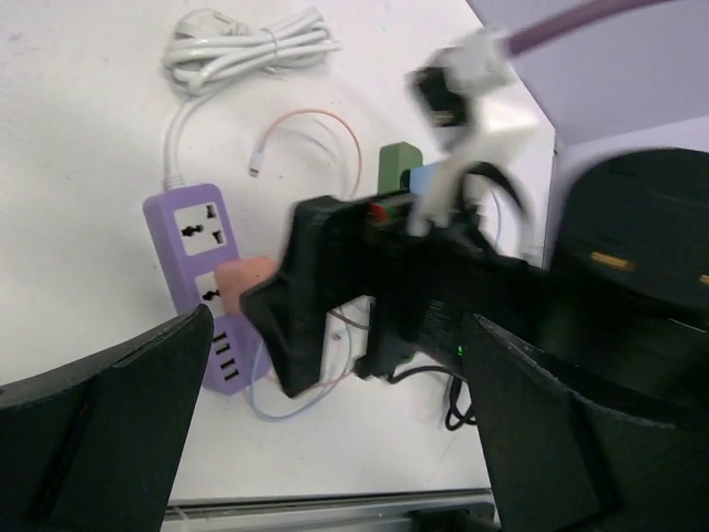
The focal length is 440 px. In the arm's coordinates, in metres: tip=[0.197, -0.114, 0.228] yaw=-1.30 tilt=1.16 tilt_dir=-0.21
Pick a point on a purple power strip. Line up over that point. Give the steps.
Purple power strip: pixel (188, 222)
Going straight down, the gripper lands at: (116, 306)
Gap right in the picture ≈ 0.036 m
Gap up in the picture ≈ 0.061 m
Picture right, in the arm's axes = (cos(yaw), sin(yaw)) = (cos(-1.30), sin(-1.30)) = (0.267, -0.964)
Picture up, in the arm's axes = (-sin(yaw), cos(yaw)) = (0.964, 0.267)
Move = gap right · picture right + gap up · picture up = 0.036 · (0.267, -0.964) + 0.061 · (0.964, 0.267) = (0.068, -0.018) m
Goal = tip + move = (0.197, -0.114) + (0.068, -0.018) = (0.265, -0.132) m
Distance to move = √(0.068² + (-0.018)²) = 0.070 m
Lined up to begin with (within 0.02 m)? 0.070 ≥ 0.02, so no
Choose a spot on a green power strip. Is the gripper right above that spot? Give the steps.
Green power strip: pixel (400, 157)
Going straight down, the gripper lands at: (116, 306)
Gap right in the picture ≈ 0.273 m
Gap up in the picture ≈ 0.166 m
Picture right, in the arm's axes = (cos(yaw), sin(yaw)) = (cos(-1.30), sin(-1.30)) = (0.267, -0.964)
Picture up, in the arm's axes = (-sin(yaw), cos(yaw)) = (0.964, 0.267)
Move = gap right · picture right + gap up · picture up = 0.273 · (0.267, -0.964) + 0.166 · (0.964, 0.267) = (0.233, -0.219) m
Goal = tip + move = (0.197, -0.114) + (0.233, -0.219) = (0.430, -0.333) m
Distance to move = √(0.233² + (-0.219)²) = 0.320 m
Lined up (within 0.02 m)? 0.320 ≥ 0.02, so no
